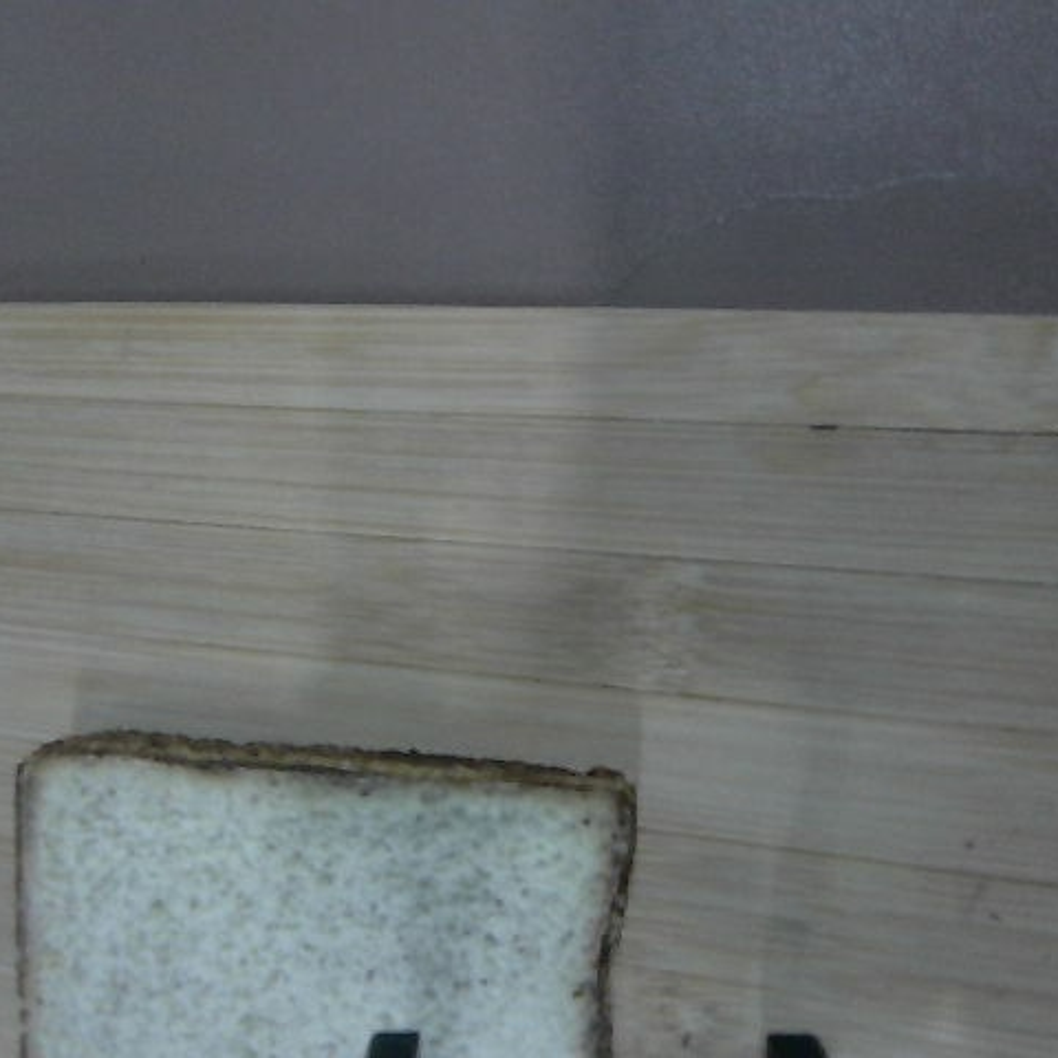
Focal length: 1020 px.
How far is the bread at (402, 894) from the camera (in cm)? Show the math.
Actual span ≈ 10.4 cm
Endpoints: (20, 894), (624, 894)
Span in the image = 624 − 20 = 604 px
Distance = focal length × actual span ÷ span in the image = 1020 × 10.4 ÷ 604 = 17.6 cm
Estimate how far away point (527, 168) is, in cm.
19.3
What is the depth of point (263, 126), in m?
0.21
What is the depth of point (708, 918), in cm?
16.5
